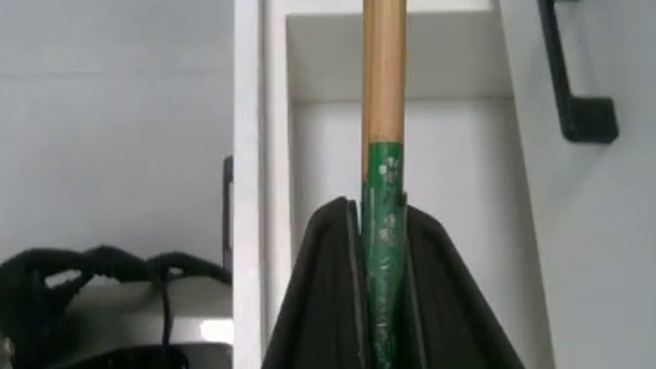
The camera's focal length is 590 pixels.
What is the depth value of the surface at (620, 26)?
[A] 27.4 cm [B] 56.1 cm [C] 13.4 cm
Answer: A
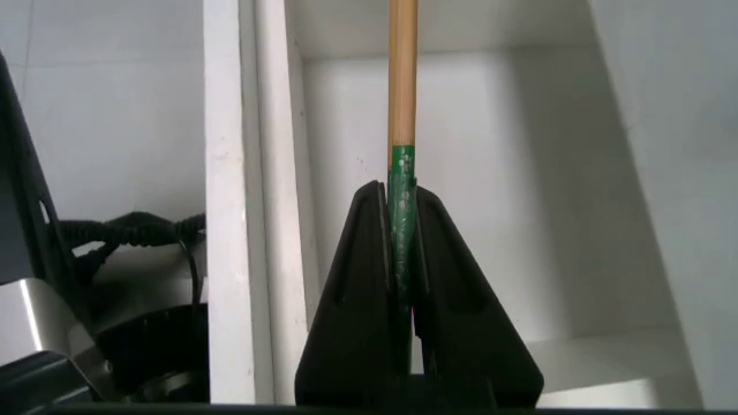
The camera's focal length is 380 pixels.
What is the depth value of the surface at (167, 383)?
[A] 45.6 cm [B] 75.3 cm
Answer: A
